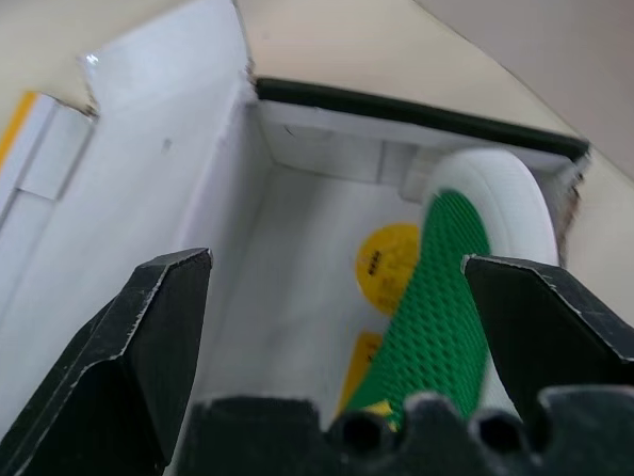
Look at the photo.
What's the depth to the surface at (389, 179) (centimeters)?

19.8

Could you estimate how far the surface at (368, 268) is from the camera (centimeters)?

18.8

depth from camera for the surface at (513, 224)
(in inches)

4.9

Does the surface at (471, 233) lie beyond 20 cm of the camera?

No.

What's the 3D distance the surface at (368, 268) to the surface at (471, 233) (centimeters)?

6.3

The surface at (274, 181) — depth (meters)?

0.204

